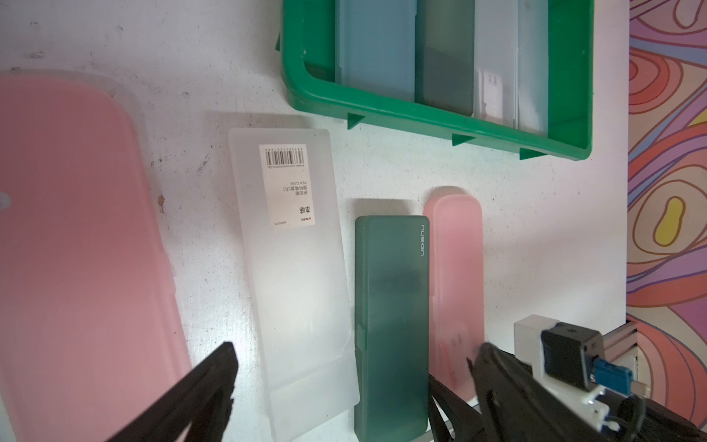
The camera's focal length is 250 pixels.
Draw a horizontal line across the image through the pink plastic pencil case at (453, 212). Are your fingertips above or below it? below
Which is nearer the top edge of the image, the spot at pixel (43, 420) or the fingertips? the fingertips
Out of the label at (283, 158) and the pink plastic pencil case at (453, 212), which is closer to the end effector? label
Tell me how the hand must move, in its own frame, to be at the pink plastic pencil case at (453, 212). right by 104 mm, then down by 26 mm, then forward by 173 mm
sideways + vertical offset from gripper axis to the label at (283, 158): left by 49 mm, then up by 45 mm
